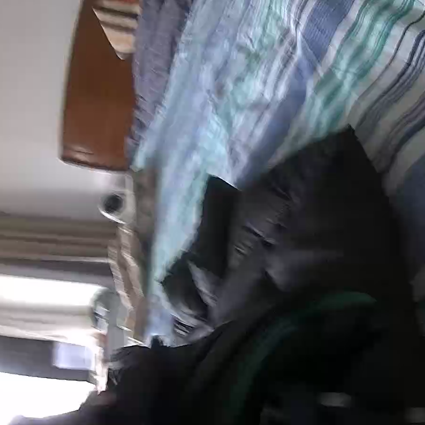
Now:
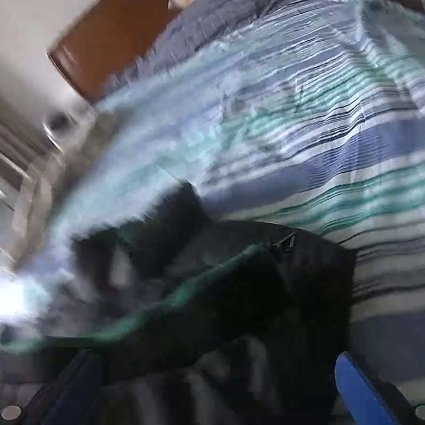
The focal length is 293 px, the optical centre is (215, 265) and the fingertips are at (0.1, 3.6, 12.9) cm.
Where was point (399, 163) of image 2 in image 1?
[344, 29]
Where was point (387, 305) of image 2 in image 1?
[412, 152]
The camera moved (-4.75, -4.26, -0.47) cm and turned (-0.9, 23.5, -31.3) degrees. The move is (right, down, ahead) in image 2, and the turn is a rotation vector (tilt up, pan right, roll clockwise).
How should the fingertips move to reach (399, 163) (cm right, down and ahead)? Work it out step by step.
Same point in image 1: (344, 29)
Lens distortion: too large to triangulate
Estimated depth ≈ 22.0 cm
Right of the camera ≈ 17.1 cm
Down from the camera ≈ -9.5 cm
From the fingertips = (right, down, depth) - fingertips = (17.1, -9.5, 22.0) - (0.1, 3.6, 12.9) = (17.0, -13.1, 9.1) cm
Would closing now pinch that exact spot? no
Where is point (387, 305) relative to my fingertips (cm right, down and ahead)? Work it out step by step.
Same point in image 1: (412, 152)
Lens distortion: too large to triangulate
Estimated depth ≈ 18.0 cm
Right of the camera ≈ 12.2 cm
Down from the camera ≈ 2.8 cm
From the fingertips = (right, down, depth) - fingertips = (12.2, 2.8, 18.0) - (0.1, 3.6, 12.9) = (12.1, -0.8, 5.1) cm
Would closing now pinch that exact spot? no
